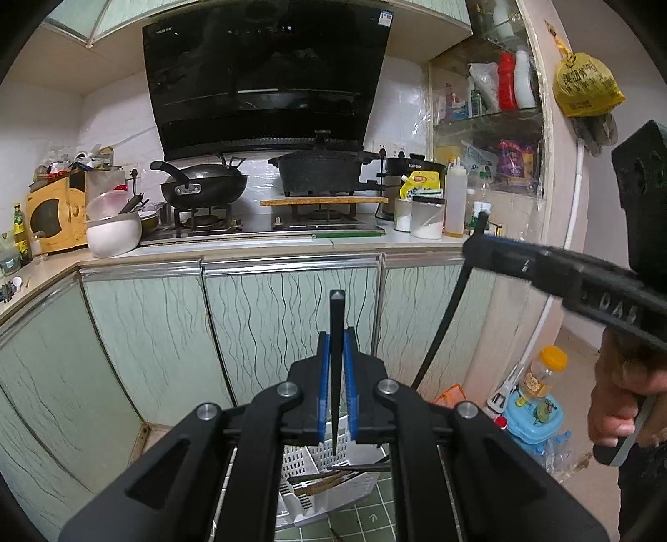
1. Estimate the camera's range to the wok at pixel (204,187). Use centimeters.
~66.2 centimeters
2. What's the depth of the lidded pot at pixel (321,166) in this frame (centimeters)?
~73.9 centimeters
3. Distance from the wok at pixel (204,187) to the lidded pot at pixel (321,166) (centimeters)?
~36.3 centimeters
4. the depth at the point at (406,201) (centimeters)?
~72.9 centimeters
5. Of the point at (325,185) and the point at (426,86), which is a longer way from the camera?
the point at (426,86)
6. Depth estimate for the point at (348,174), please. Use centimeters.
~77.9 centimeters
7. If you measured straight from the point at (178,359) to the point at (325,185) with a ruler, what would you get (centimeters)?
~69.6 centimeters
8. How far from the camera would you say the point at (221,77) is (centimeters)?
~64.3 centimeters
